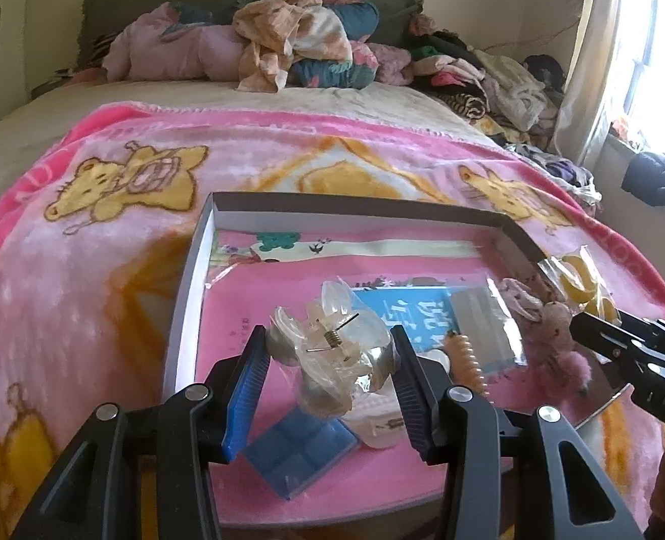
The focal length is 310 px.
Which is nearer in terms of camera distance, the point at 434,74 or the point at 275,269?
the point at 275,269

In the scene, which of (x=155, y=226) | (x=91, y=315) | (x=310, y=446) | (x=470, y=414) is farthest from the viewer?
(x=155, y=226)

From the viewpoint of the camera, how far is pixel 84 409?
0.386 feet

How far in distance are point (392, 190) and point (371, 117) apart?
0.430 m

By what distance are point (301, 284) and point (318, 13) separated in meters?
1.043

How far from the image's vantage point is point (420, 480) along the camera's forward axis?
5.12 inches

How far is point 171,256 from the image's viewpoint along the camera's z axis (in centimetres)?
21.8

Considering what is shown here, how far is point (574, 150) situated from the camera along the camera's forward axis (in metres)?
1.257

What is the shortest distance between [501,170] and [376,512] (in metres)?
0.614

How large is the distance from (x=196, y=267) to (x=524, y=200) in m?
0.504

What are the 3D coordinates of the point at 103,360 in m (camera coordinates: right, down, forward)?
(-0.135, 0.055, 0.142)

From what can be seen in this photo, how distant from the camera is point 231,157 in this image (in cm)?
36.0

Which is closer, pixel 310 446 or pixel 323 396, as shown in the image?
pixel 323 396

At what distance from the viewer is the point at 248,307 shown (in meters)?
0.199

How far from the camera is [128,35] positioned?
93.0 cm

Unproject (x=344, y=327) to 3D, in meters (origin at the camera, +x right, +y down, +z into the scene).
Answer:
(0.004, 0.019, 0.103)

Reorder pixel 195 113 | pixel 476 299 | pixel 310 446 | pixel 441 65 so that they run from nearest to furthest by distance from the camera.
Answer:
pixel 310 446 → pixel 476 299 → pixel 195 113 → pixel 441 65

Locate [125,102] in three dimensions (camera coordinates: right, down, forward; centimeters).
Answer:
(-40.0, -32.0, 43.9)

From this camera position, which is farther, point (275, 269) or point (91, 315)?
point (275, 269)

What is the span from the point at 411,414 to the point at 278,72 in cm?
99.4

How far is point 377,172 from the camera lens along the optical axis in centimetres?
39.9

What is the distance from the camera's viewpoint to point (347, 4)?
90.7 centimetres

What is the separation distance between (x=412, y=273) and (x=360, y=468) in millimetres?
161
